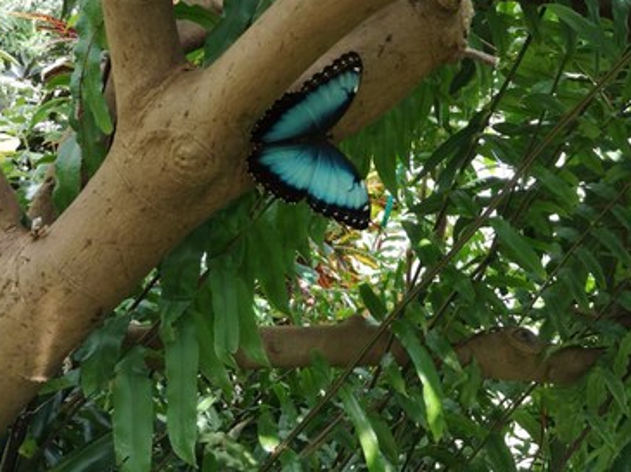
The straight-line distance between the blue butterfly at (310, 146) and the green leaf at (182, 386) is 20 cm.
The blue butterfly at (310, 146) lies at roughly 118 cm from the camera.
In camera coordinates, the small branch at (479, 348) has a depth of 137 cm.
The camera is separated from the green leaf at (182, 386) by 121 cm.
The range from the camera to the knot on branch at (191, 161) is 113 cm.
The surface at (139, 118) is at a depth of 117 cm.
